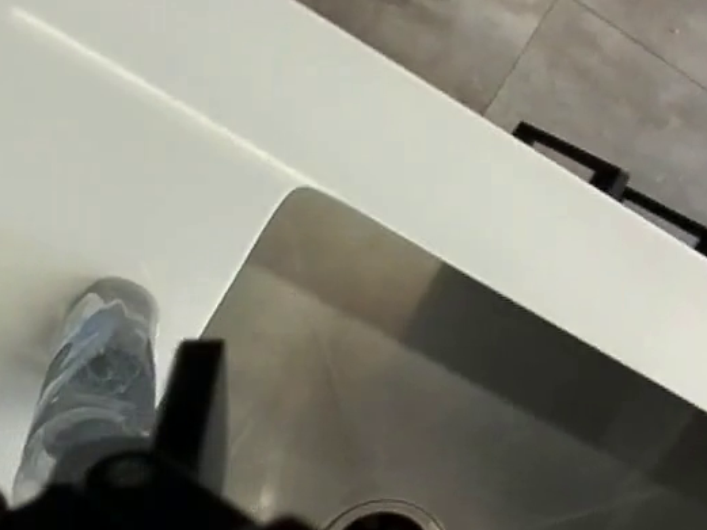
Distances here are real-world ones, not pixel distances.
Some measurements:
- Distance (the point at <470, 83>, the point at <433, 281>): 74.4 cm.
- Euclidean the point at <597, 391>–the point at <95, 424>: 54.6 cm.
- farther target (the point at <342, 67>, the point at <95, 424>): The point at <342, 67>.
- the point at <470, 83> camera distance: 148.2 cm.
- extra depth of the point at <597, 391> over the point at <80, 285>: 28.3 cm.
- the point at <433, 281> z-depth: 80.1 cm.
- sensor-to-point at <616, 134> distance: 154.3 cm.
